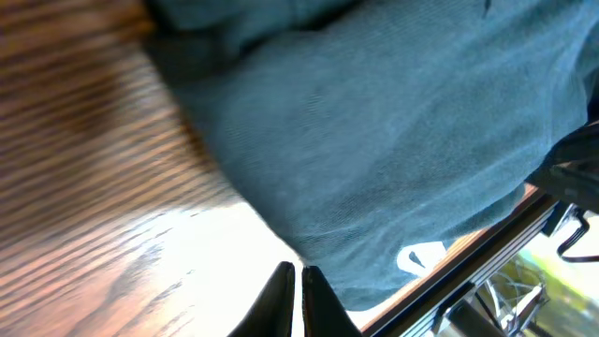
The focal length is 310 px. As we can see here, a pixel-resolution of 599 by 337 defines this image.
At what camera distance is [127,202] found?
0.270ft

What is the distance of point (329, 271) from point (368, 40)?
84mm

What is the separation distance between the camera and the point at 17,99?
0.059 metres

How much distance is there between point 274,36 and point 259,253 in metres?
0.084

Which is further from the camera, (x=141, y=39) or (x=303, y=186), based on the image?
(x=303, y=186)

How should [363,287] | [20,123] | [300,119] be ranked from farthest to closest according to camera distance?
1. [363,287]
2. [300,119]
3. [20,123]

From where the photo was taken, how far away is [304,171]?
0.304ft

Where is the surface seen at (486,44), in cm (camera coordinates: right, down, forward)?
(6.3, -4.2, 10.2)

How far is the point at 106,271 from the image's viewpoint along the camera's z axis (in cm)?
9.0

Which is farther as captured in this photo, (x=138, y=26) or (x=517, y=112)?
(x=517, y=112)

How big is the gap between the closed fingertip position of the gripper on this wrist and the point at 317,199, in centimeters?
2.5

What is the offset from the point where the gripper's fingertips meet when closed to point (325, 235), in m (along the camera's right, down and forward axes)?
(0.009, -0.011, 0.011)

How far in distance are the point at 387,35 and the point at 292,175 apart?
4.8cm

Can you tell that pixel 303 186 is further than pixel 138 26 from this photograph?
Yes

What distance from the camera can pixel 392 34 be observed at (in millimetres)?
84

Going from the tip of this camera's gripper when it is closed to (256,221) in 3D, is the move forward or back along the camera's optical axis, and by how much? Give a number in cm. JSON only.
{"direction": "forward", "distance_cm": 1.8}

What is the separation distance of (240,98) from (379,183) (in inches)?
2.33

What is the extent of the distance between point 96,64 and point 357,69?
63 mm

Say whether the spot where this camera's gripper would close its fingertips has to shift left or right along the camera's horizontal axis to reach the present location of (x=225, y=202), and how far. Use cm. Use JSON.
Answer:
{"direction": "left", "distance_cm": 2.4}

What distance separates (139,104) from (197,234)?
48 mm

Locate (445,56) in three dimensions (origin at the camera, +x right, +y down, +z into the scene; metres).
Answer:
(0.046, -0.036, 0.097)

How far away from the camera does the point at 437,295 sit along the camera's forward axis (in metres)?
0.266

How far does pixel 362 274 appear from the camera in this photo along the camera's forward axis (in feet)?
0.443

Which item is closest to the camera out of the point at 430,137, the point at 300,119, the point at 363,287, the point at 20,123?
the point at 20,123

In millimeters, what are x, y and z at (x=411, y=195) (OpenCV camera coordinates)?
(43, 10, 117)

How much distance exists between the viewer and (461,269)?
0.278m

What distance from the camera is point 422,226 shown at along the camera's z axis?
5.36 inches
